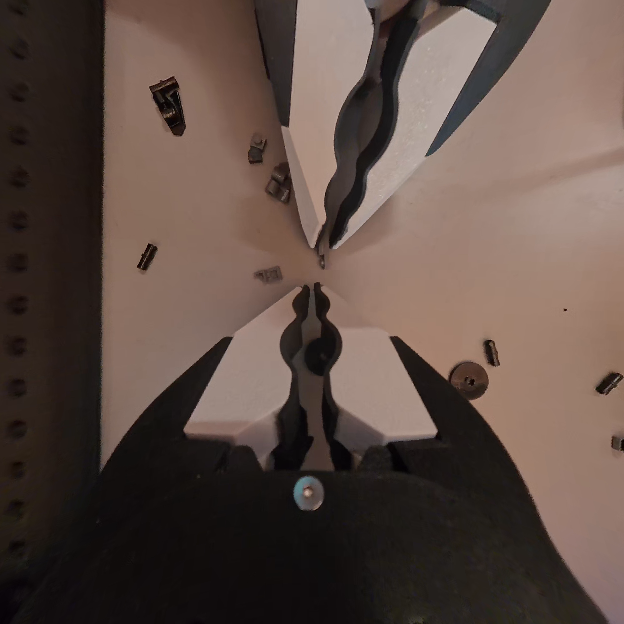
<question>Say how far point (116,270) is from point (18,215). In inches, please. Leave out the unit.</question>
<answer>1.9</answer>
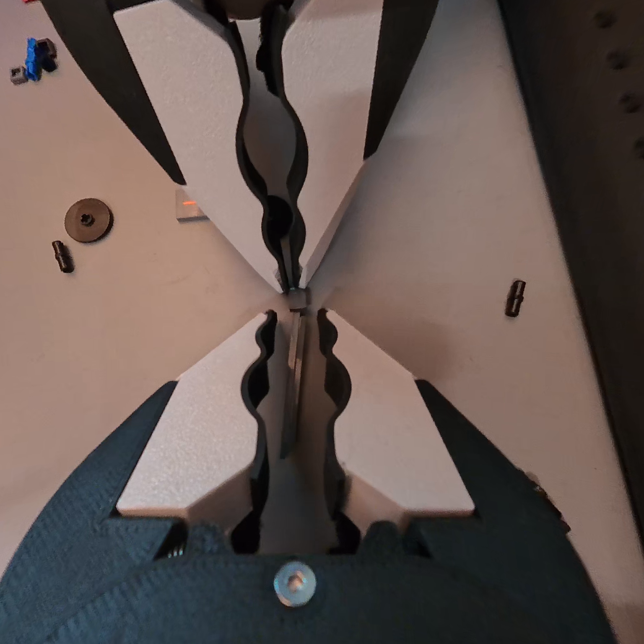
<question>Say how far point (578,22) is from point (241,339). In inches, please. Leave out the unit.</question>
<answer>8.2</answer>
